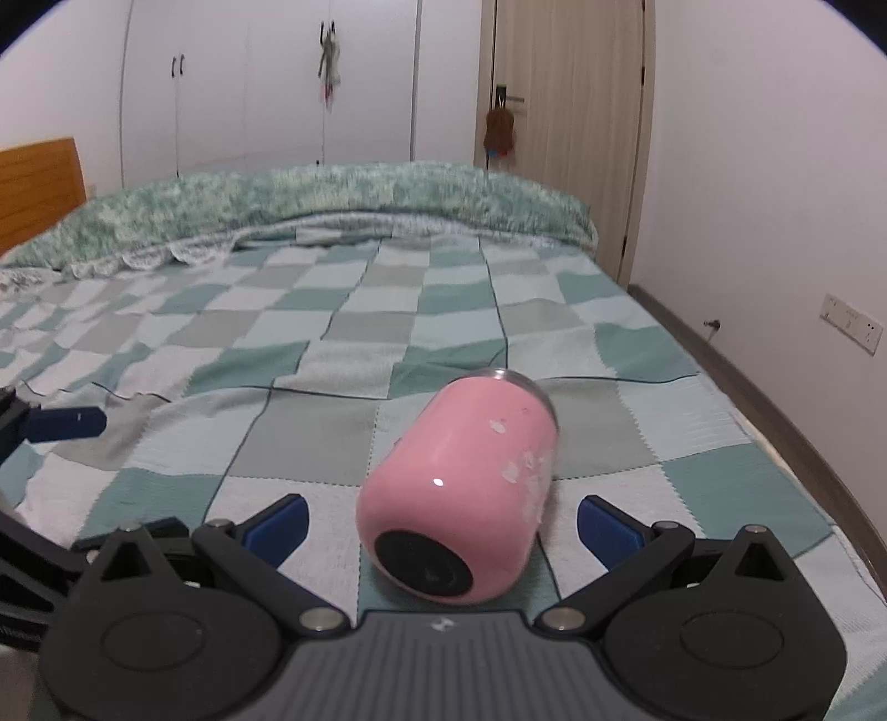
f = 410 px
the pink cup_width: 3.1 inches.
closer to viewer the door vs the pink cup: The pink cup.
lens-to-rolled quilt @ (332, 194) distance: 32.1 inches.
